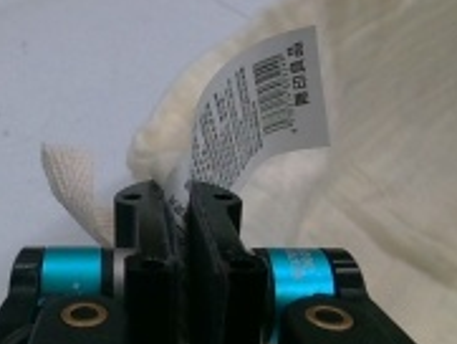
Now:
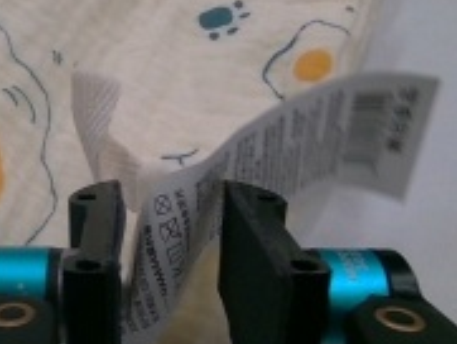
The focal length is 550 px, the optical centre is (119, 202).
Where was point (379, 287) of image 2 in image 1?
on the gripper
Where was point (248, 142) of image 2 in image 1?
moved
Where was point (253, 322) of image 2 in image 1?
on the gripper
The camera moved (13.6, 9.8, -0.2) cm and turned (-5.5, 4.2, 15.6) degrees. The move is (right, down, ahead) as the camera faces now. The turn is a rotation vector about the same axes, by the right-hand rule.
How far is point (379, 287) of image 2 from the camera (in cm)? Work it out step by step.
In image 1: it moves with the camera, so can't triangulate
Depth by eye ≈ 7.8 cm
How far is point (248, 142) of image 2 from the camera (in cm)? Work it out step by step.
In image 1: it moved, so can't triangulate
Depth by eye ≈ 11.1 cm
